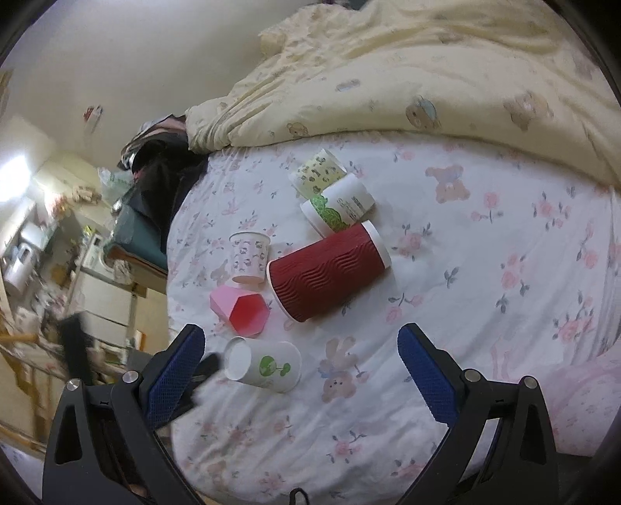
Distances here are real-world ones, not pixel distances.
How far would I have to move to get from the spot at pixel <249, 164> to the spot at pixel <252, 187> in a straight line?
Answer: 11.5 cm
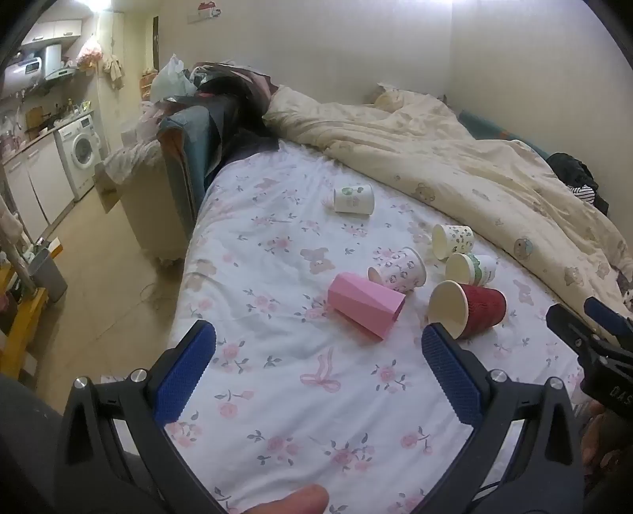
How far would I have to move to get from the spot at pixel <516, 303> to the spot at pixel <362, 310> in a straight line?
Answer: 32.6 cm
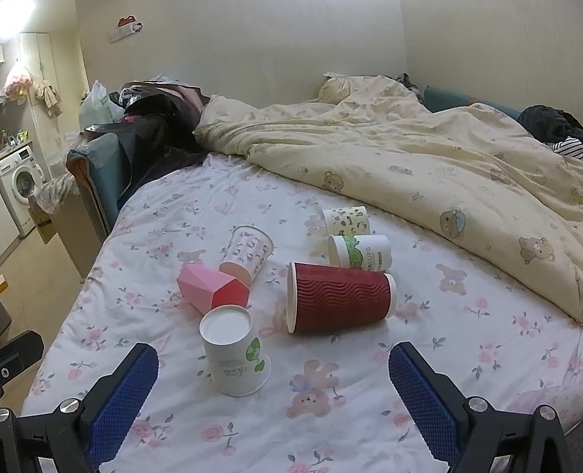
How far would I have to move to get from the spot at pixel <415, 457> to the spot at pixel <114, 172> in a straight line?
Answer: 83.0 cm
